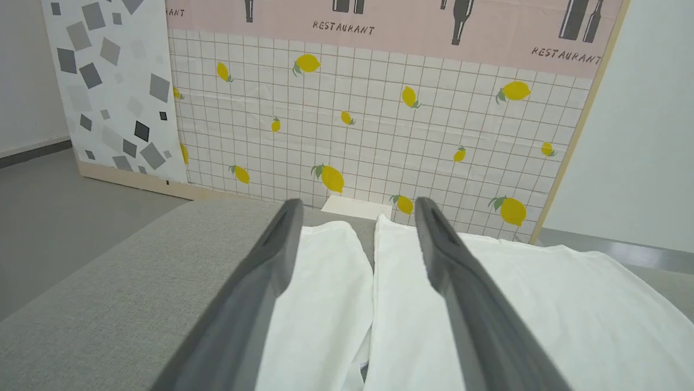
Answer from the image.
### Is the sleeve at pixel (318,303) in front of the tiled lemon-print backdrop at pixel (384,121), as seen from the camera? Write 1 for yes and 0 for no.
1

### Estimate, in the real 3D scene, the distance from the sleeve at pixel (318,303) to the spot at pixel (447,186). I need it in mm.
about 753 millimetres

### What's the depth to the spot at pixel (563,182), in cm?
about 103.1 centimetres

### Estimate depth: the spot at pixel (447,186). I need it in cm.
about 93.4 centimetres

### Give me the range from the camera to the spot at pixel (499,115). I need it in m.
about 0.818 metres

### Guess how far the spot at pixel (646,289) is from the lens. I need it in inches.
about 13.9 inches

